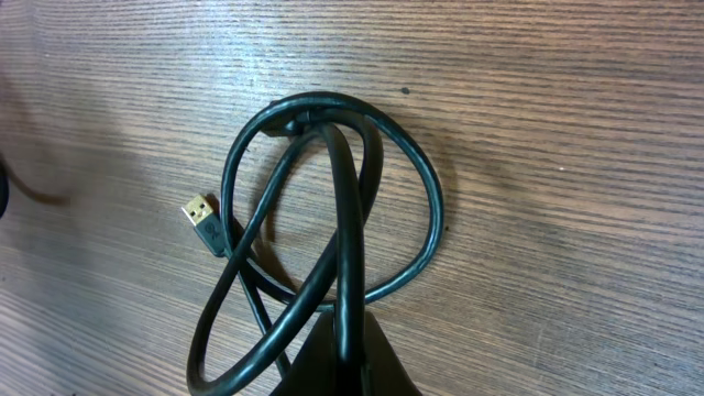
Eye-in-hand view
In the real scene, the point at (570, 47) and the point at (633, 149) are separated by 39 mm, point to point.
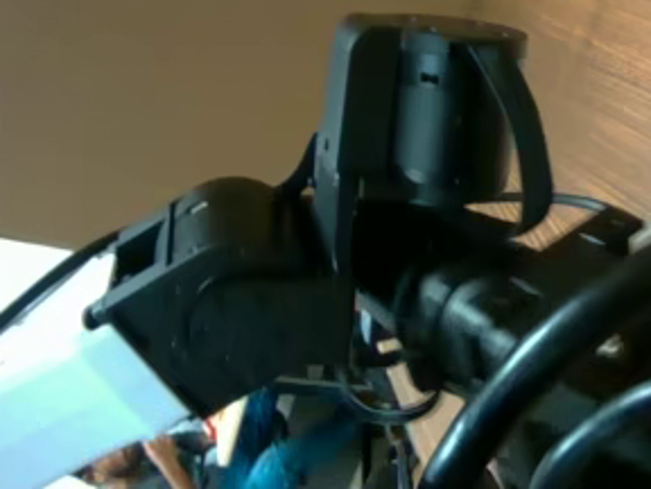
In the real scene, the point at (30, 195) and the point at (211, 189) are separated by 662 mm, point to point.
